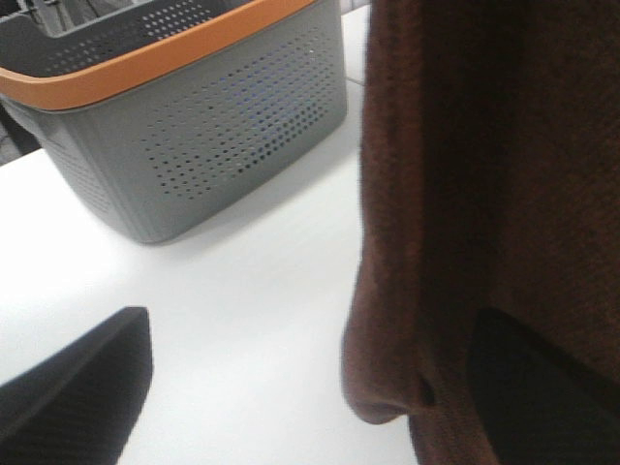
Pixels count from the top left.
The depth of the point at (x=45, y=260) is 44cm.
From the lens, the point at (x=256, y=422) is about 29cm away.
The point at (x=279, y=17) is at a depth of 38cm.
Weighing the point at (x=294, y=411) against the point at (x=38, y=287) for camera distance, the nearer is the point at (x=294, y=411).
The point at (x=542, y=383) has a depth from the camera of 9cm.
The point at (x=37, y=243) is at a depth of 45cm.
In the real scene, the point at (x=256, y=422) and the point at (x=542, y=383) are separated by 23cm, point to point.
